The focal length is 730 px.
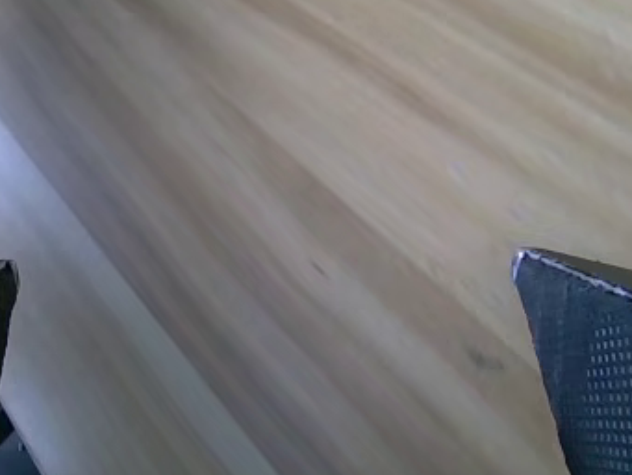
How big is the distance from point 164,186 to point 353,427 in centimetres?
8.5

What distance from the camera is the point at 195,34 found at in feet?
0.711

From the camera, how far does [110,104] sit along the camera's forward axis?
0.728 feet

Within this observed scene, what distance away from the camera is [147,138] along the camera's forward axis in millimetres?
213

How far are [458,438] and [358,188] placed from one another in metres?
0.062

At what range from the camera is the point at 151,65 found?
220mm

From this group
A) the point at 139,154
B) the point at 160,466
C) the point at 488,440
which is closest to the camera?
the point at 488,440

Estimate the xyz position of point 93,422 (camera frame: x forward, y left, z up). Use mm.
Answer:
(193, 60, -50)

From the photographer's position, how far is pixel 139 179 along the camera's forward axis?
0.687ft

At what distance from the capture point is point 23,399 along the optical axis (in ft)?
0.668

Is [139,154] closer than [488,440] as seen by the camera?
No

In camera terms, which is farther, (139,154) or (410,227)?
(139,154)

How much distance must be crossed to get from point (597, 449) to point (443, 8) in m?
0.130

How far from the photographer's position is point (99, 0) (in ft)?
0.773

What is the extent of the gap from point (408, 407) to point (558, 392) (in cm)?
7.0

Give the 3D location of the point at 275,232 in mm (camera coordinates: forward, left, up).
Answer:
(189, 11, 1)

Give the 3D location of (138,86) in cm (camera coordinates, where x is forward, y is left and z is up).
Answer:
(22.0, 5.5, 4.7)

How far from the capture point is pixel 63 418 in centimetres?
19.7

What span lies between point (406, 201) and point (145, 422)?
8.7 centimetres

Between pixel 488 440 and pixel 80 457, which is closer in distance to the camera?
pixel 488 440

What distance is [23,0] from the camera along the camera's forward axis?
251 mm

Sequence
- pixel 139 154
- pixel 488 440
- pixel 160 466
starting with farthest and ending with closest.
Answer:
pixel 139 154, pixel 160 466, pixel 488 440

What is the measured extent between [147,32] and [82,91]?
0.029 m
